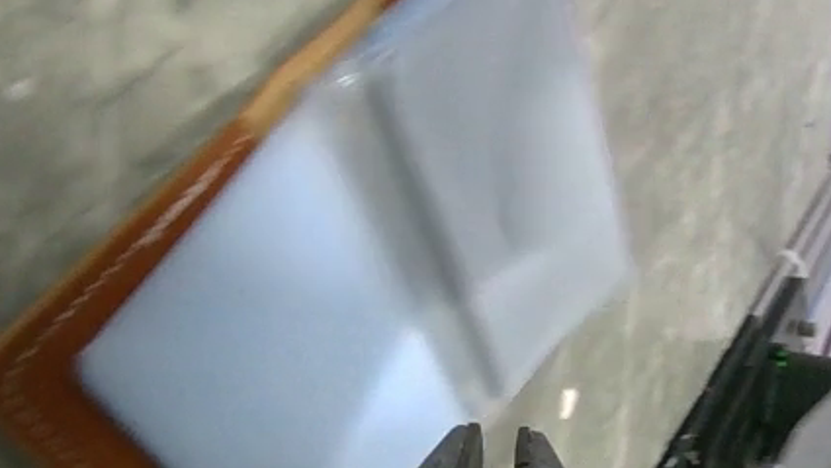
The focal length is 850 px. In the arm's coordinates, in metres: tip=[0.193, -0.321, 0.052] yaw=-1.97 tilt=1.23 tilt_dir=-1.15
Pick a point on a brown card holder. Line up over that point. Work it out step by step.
Brown card holder: at (55, 421)
Spot straight below the gripper: (499, 443)
Gap right in the image ~ -0.058 m
Gap up in the image ~ 0.010 m
Image right, in the arm's axes = (cos(yaw), sin(yaw)) = (cos(-1.97), sin(-1.97)) = (-0.389, -0.921)
Image up, in the arm's axes = (-sin(yaw), cos(yaw)) = (0.921, -0.389)
Move = gap right * image right + gap up * image up = -0.058 * (-0.389, -0.921) + 0.010 * (0.921, -0.389) = (0.032, 0.050) m
Target = tip + move = (0.193, -0.321) + (0.032, 0.050) = (0.225, -0.271) m
Distance to move = sqrt(0.032**2 + 0.050**2) = 0.059 m
Lined up before the move (within 0.02 m)? 0.059 >= 0.02, so no
